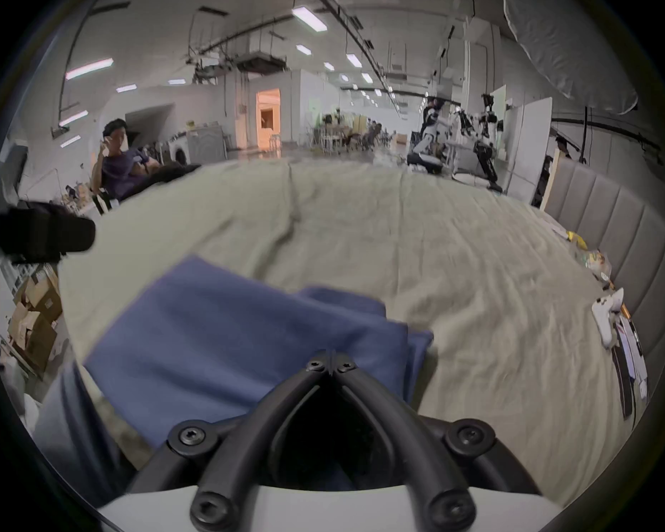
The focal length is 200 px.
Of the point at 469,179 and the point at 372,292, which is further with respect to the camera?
the point at 469,179

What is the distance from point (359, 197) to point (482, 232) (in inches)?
11.88

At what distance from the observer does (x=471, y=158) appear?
333.3 centimetres

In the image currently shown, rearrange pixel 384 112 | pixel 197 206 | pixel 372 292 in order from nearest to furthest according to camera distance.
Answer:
pixel 372 292 < pixel 197 206 < pixel 384 112

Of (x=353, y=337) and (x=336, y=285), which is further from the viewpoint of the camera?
(x=336, y=285)

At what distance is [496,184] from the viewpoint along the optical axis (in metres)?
1.928

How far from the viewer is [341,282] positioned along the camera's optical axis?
0.226 metres

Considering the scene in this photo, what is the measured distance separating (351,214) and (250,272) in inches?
8.88

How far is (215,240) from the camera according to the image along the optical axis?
28.9 centimetres

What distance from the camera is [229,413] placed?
9.6 cm

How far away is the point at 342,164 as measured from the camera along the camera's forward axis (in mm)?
855

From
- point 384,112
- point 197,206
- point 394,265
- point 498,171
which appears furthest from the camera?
point 384,112

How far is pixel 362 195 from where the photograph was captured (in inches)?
18.95

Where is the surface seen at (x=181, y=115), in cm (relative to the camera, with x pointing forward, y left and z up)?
(401.7, 479.2, 477.7)

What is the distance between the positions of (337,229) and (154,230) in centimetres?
40.0

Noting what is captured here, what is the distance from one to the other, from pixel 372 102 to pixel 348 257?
7444 mm

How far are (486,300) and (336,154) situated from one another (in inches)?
210.65

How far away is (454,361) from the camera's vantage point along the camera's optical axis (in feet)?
0.481

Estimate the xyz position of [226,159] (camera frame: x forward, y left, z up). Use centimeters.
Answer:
(234.3, 148.8, 149.6)

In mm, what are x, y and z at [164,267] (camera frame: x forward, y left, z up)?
(231, 248, -2)

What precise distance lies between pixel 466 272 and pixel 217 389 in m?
0.314

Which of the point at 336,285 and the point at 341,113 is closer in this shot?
the point at 336,285

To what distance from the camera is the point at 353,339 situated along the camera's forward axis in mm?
128
